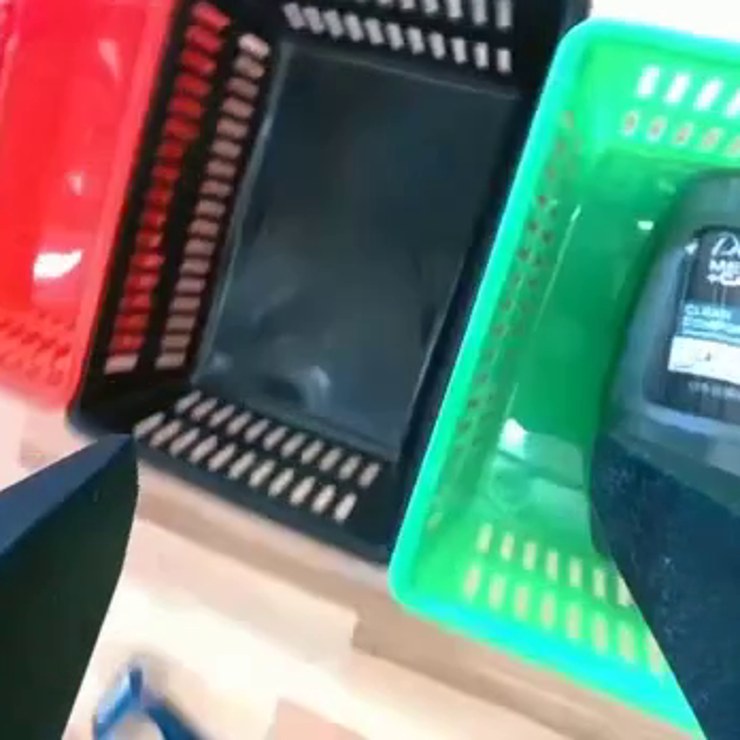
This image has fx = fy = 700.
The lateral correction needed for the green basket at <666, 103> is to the right.
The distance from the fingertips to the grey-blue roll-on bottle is 10.9 cm.
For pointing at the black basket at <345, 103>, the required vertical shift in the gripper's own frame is up.
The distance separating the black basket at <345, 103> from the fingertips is 16.2 cm.
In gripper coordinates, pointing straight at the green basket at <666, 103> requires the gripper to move up.
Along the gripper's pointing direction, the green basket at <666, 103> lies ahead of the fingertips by 9.4 cm.
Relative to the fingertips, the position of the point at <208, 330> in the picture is higher.
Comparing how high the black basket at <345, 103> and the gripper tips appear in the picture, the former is higher.
